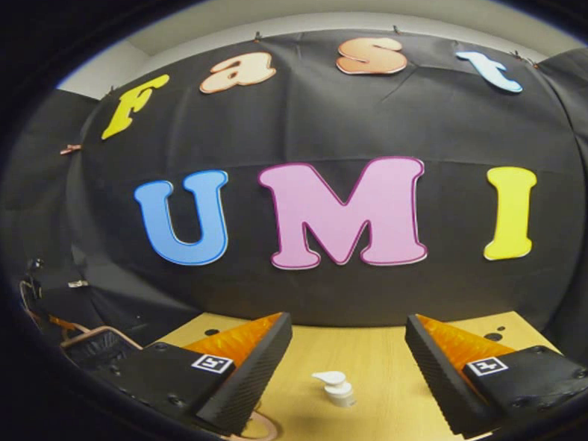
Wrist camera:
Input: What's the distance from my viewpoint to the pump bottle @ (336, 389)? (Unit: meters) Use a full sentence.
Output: Measured from the camera, the pump bottle @ (336, 389) is 0.269 meters away.
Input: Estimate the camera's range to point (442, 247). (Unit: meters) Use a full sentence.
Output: Point (442, 247) has a depth from the camera of 0.449 meters.
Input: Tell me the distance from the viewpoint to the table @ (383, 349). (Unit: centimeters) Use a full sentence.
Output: From the viewpoint of this photo, the table @ (383, 349) is 47.2 centimeters away.
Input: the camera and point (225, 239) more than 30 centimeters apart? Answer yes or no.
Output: yes
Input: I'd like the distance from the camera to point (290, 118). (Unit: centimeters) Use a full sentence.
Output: Point (290, 118) sits 49.5 centimeters from the camera.
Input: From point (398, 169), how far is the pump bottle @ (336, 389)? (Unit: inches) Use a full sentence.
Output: The vector from point (398, 169) to the pump bottle @ (336, 389) has a length of 20.3 inches.
